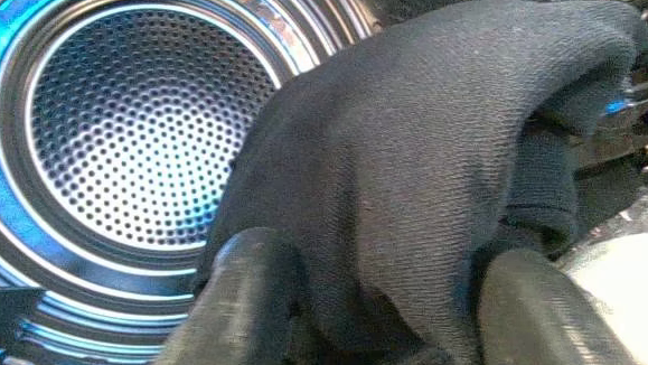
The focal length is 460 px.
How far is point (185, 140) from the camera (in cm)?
59.4
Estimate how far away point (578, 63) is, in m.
0.086
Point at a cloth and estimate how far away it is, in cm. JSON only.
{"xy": [400, 159], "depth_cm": 9.2}
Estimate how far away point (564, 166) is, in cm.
9.7
